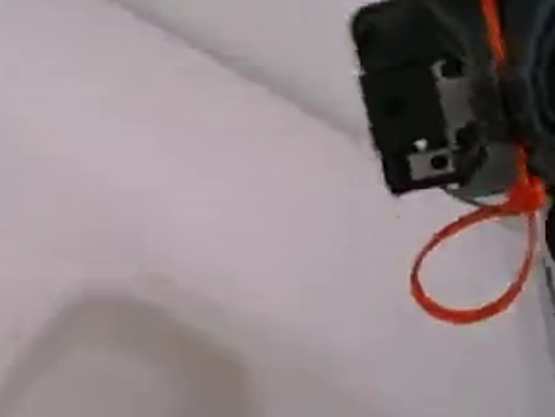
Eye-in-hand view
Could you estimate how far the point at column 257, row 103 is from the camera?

around 90.0 centimeters

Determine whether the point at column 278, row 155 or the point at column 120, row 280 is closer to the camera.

the point at column 120, row 280

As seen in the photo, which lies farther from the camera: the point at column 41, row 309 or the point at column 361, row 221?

the point at column 361, row 221

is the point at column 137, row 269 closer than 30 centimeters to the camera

no

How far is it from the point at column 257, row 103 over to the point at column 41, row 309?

around 53.2 centimeters

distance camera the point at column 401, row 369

around 61.2 centimeters

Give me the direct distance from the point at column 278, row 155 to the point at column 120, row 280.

around 33.3 centimeters

